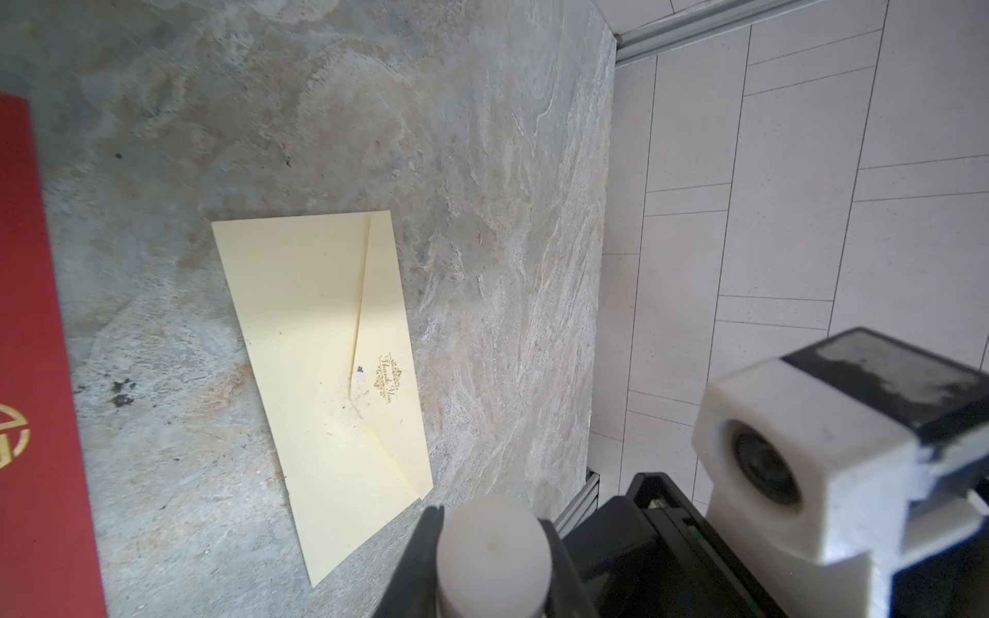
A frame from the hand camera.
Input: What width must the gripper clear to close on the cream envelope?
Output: ~105mm
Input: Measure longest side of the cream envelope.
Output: ~219mm
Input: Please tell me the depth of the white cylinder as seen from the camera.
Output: ~66mm
